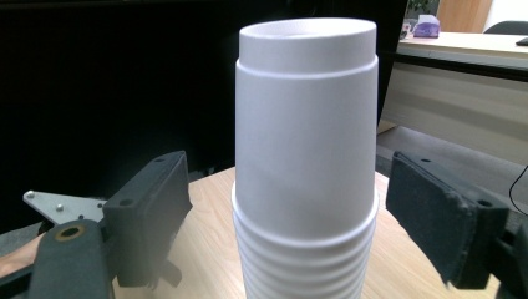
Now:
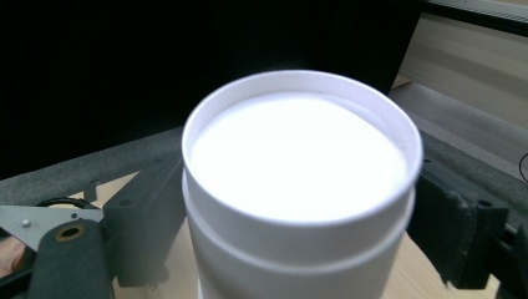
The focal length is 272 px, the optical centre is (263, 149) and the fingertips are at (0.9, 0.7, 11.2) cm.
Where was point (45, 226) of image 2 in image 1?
[75, 211]
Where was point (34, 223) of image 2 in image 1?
[66, 208]
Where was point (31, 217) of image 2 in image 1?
[64, 203]
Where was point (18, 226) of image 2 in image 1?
[52, 209]
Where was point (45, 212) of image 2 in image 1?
[75, 200]
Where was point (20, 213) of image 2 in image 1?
[55, 199]
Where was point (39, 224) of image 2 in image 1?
[70, 210]
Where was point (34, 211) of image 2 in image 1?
[66, 199]
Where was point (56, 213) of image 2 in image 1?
[85, 202]
